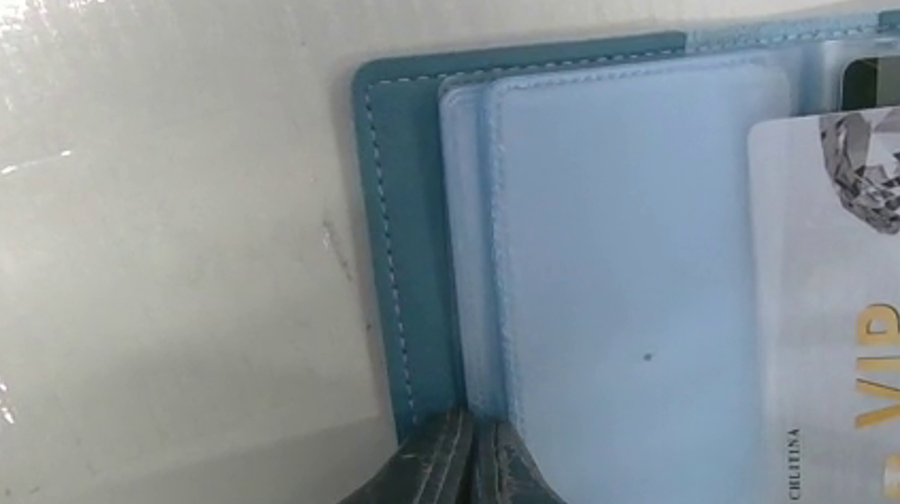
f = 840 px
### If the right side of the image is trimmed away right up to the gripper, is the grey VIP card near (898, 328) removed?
yes

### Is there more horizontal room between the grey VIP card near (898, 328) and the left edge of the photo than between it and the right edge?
yes

